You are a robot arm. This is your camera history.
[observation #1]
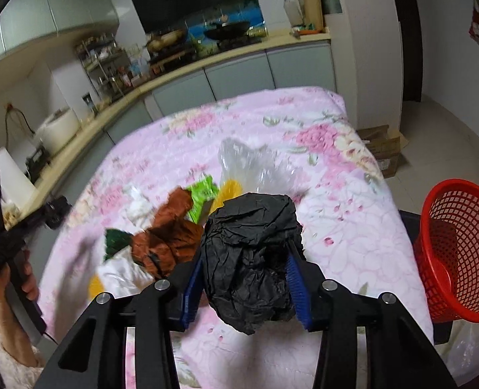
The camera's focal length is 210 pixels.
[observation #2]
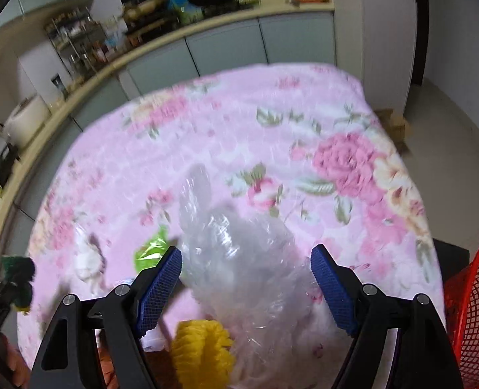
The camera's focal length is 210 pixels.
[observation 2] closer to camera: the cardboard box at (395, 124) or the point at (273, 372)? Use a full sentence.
Between the cardboard box at (395, 124) and the point at (273, 372), the one that comes first in depth is the point at (273, 372).
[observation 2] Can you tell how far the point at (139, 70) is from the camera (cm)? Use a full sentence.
From the look of it, the point at (139, 70) is 85.7 centimetres from the camera.
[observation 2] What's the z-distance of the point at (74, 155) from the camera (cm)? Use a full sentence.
The z-distance from the camera to the point at (74, 155) is 35.6 centimetres.
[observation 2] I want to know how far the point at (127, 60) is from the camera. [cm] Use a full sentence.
The point at (127, 60) appears at a camera distance of 79.2 centimetres.
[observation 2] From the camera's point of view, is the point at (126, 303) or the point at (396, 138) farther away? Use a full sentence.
Between the point at (126, 303) and the point at (396, 138), the one that lies farther from the camera is the point at (396, 138).
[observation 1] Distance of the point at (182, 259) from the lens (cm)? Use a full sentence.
Along the camera's viewing axis, the point at (182, 259) is 15.8 centimetres out.
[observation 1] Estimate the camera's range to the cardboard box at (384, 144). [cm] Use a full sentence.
The cardboard box at (384, 144) appears at a camera distance of 84.1 centimetres.
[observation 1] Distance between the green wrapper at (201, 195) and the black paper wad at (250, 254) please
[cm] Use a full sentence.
The straight-line distance between the green wrapper at (201, 195) and the black paper wad at (250, 254) is 16.7 centimetres.
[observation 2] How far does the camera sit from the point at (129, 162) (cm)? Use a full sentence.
From the look of it, the point at (129, 162) is 26.7 centimetres from the camera.
